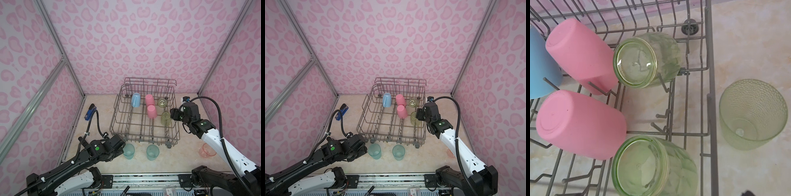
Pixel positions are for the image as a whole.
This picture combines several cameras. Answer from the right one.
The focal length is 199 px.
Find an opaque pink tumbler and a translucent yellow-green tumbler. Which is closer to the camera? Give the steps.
Opaque pink tumbler: pixel (580, 56), depth ≈ 28.0 cm
Translucent yellow-green tumbler: pixel (654, 174), depth ≈ 19.3 cm
Compare the depths: 19.3 < 28.0
Closer to the camera: translucent yellow-green tumbler
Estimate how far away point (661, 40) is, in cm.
28.2
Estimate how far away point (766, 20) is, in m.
0.41
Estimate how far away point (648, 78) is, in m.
0.26
